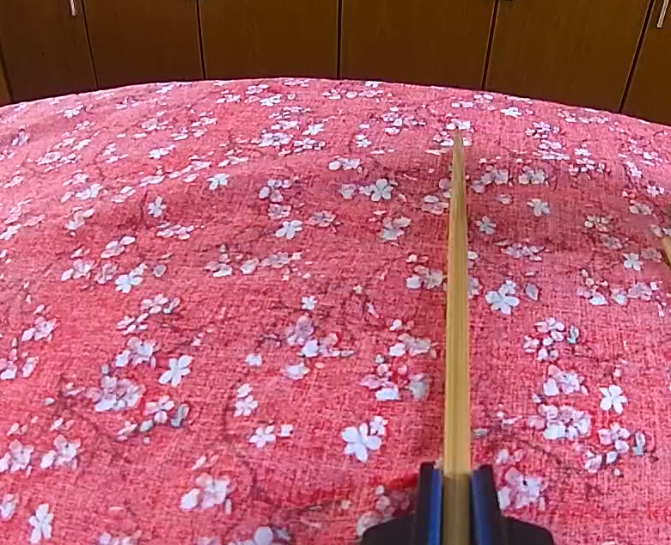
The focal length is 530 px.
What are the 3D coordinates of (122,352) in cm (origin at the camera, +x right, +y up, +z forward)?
(-6.9, -2.3, 15.8)

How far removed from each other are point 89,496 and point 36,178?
0.190 m

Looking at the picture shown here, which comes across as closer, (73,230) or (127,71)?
(73,230)

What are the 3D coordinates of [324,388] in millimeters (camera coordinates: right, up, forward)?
(-3, -32, 146)

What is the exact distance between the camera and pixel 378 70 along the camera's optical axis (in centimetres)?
134.4

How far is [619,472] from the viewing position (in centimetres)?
11.9

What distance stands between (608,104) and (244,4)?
1007 mm

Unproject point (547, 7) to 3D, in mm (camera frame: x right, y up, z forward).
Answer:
(479, 682, 1121)

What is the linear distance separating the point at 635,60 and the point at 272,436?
4.641 ft

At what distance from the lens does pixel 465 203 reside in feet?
0.682

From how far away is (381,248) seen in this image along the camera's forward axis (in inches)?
7.39

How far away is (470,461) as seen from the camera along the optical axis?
123mm

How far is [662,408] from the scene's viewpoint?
0.132 meters

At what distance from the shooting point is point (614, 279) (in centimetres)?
17.4

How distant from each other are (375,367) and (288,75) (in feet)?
4.524

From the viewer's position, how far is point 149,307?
17.2 cm

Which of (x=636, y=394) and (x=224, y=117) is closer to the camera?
(x=636, y=394)

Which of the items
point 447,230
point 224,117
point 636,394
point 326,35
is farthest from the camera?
point 326,35

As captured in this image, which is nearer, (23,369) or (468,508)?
(468,508)

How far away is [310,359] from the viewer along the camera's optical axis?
0.153m

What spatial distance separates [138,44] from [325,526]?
5.167ft

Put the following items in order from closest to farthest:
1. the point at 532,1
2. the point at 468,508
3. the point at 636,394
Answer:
the point at 468,508 → the point at 636,394 → the point at 532,1
